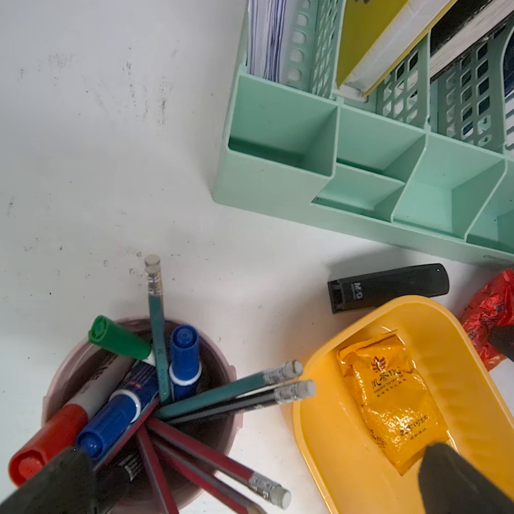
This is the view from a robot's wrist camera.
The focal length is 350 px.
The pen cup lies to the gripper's left.
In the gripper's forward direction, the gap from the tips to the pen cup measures 4.1 centimeters.
